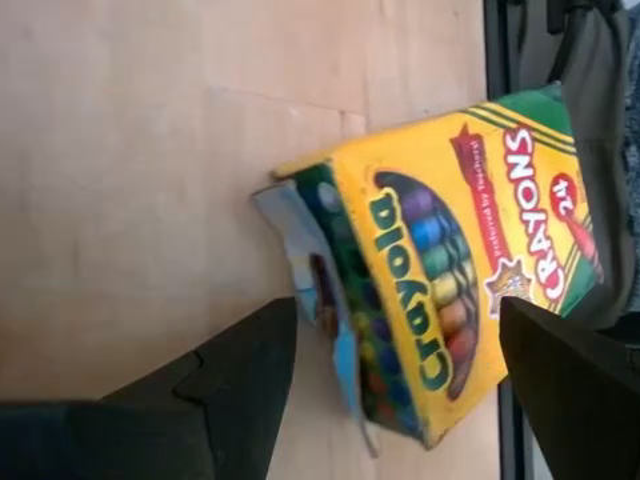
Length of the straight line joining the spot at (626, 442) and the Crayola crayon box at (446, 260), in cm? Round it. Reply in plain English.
Roughly 5 cm in a straight line.
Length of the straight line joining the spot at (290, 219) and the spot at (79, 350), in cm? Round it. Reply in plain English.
Roughly 5 cm in a straight line.
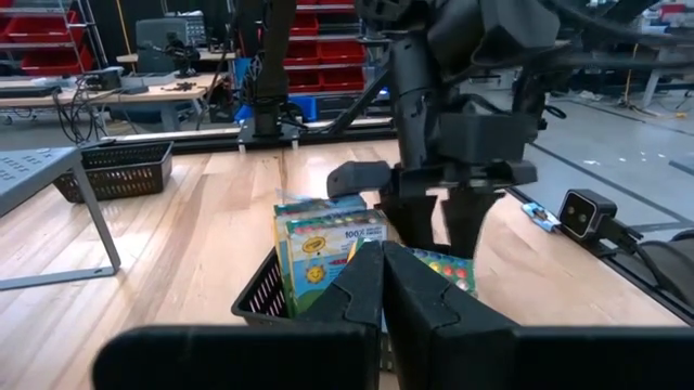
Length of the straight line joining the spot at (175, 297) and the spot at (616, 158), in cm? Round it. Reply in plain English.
Roughly 357 cm in a straight line.
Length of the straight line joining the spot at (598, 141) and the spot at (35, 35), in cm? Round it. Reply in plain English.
Roughly 548 cm in a straight line.
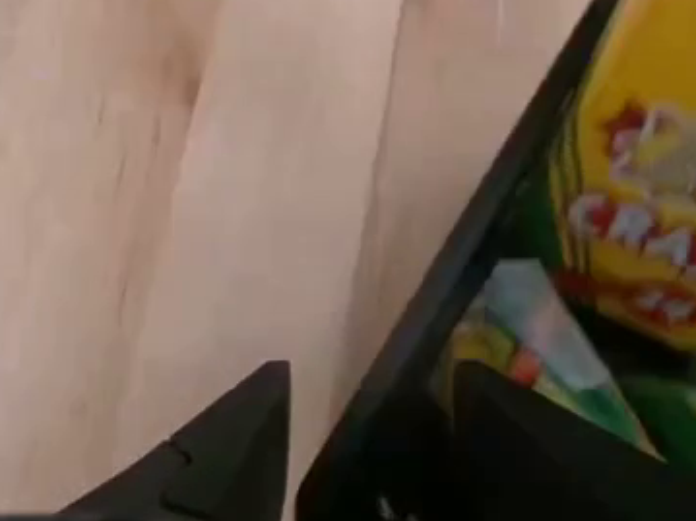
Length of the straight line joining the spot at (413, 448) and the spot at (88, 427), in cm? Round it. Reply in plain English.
Roughly 8 cm in a straight line.
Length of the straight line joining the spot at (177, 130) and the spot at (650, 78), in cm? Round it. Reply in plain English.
Roughly 11 cm in a straight line.
